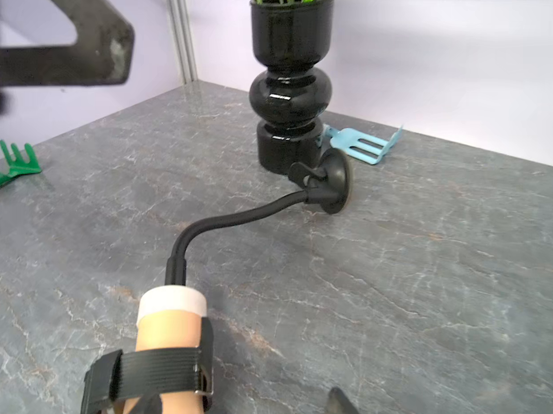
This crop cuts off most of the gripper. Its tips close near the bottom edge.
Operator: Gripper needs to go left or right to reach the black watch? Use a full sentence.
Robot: The lateral correction needed for the black watch is to the left.
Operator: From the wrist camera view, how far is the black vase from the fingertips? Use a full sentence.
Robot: The black vase sits 34.2 centimeters from the gripper's fingertips.
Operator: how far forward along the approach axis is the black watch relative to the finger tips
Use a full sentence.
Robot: Depth-wise, along the approach, the black watch lies in front of the fingers by 5.6 centimeters.
